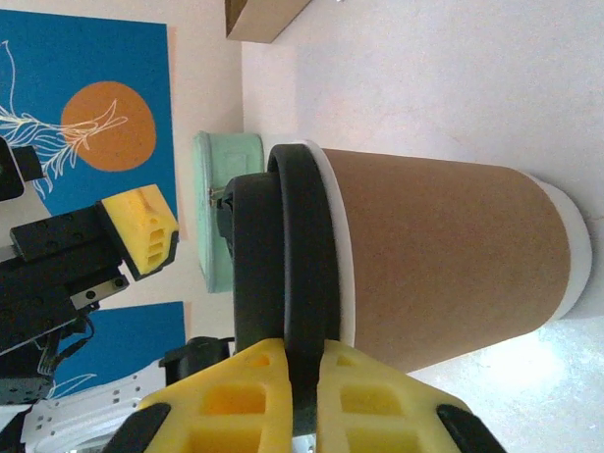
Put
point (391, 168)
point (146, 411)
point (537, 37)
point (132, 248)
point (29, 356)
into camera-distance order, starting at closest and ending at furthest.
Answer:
point (146, 411) < point (391, 168) < point (537, 37) < point (132, 248) < point (29, 356)

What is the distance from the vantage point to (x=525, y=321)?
0.431 ft

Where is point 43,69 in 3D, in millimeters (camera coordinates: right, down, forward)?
(-446, -272, 653)

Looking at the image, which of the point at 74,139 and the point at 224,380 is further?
the point at 74,139

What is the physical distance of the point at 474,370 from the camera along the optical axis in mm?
187

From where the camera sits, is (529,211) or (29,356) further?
(29,356)

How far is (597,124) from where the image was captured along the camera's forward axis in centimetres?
12.6

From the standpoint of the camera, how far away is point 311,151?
0.371 ft

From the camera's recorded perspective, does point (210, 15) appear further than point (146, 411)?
Yes

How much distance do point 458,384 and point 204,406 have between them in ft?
0.561

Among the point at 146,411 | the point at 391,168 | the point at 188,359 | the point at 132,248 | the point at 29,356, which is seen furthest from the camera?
the point at 188,359

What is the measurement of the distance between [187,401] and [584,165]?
0.143 metres

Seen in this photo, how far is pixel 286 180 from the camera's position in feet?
0.331

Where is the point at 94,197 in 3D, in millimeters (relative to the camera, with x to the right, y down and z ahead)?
(-386, -54, 711)

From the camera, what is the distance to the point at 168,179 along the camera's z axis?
2.460ft

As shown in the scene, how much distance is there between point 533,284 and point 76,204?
30.01 inches

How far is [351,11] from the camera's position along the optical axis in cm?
28.5

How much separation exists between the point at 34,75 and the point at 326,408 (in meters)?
0.802

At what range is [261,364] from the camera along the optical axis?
0.081 metres

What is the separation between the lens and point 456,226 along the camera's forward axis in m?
0.114

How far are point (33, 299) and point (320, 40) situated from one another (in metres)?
0.299

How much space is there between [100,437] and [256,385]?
0.524m

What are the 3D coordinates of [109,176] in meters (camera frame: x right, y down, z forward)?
(-0.360, -0.095, 0.714)
